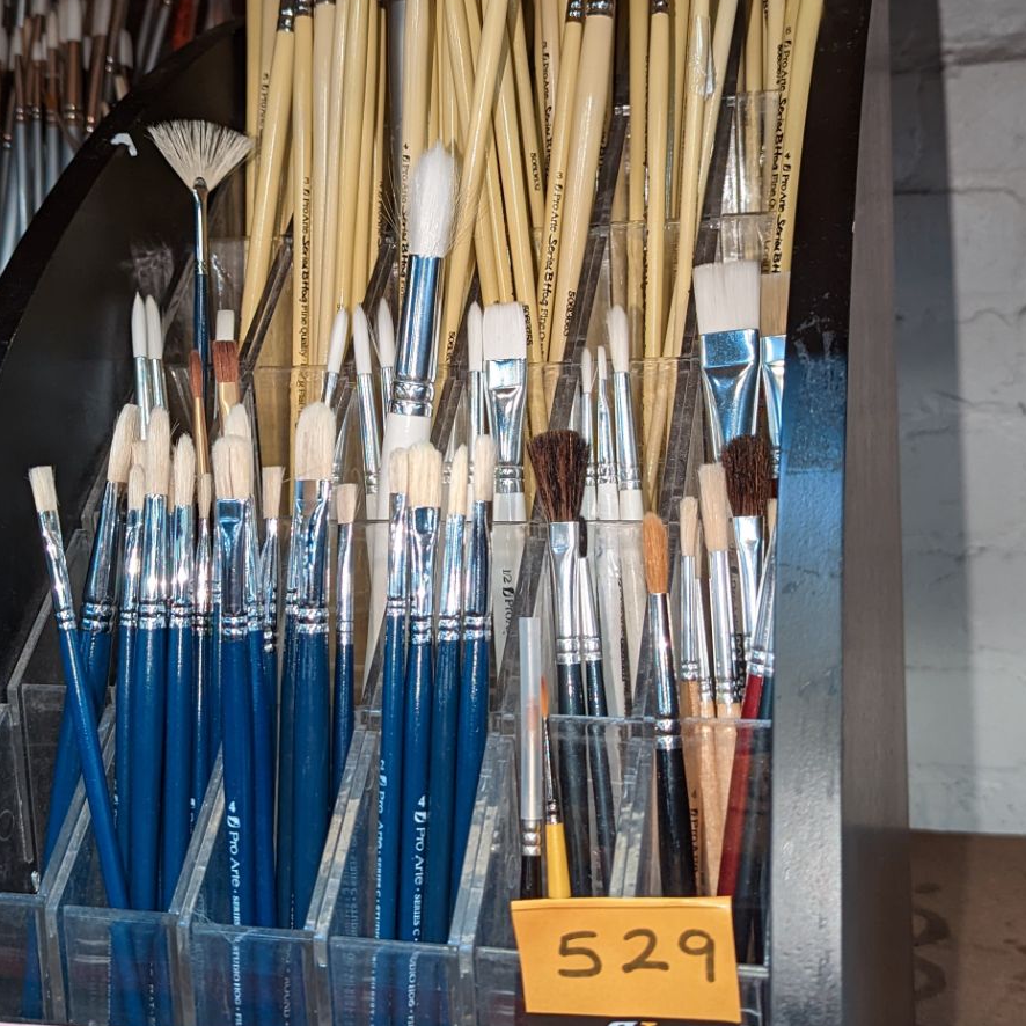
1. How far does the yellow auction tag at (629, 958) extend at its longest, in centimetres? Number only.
4.9
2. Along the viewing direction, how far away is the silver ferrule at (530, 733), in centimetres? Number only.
49.9
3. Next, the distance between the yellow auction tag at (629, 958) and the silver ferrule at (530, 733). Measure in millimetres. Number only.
60
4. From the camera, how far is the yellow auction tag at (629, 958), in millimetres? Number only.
463
